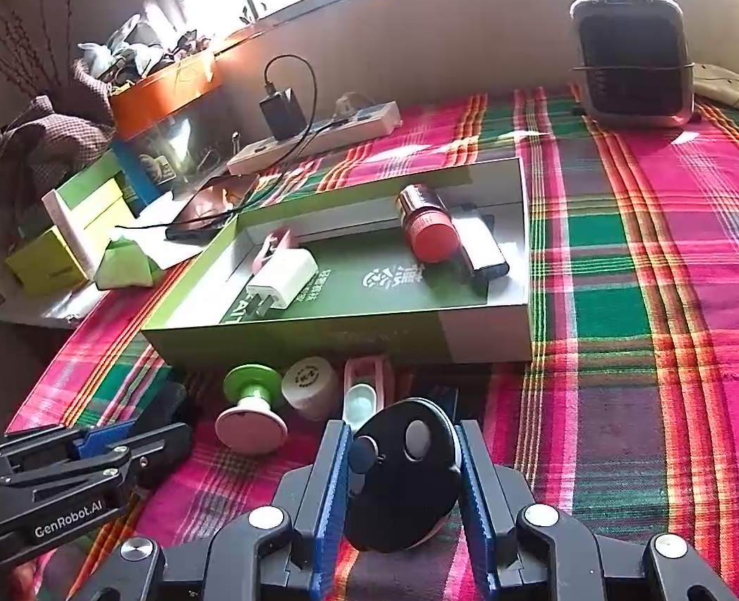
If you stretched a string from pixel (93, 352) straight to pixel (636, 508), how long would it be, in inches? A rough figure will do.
17 inches.

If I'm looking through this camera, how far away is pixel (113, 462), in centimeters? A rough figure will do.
16 centimeters.

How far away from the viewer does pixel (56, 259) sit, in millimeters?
551 millimeters.

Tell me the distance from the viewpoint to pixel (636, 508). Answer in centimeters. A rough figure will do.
12 centimeters.

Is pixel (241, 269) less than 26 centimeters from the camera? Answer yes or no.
No.

